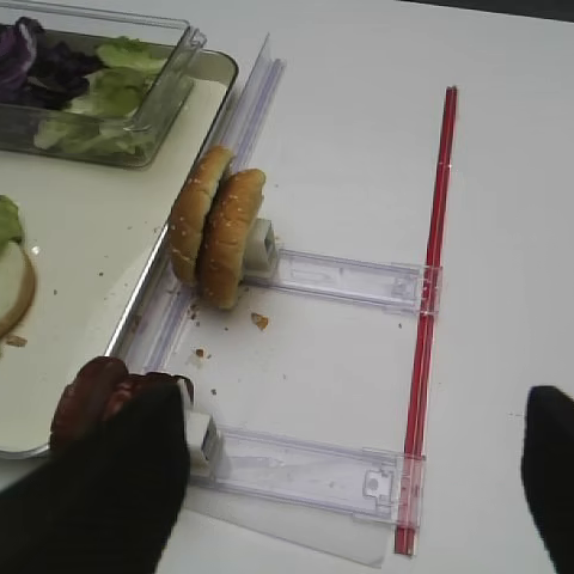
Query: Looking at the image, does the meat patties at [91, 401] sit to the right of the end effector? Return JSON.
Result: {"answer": false}
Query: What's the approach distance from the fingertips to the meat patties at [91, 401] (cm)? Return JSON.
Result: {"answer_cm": 13.4}
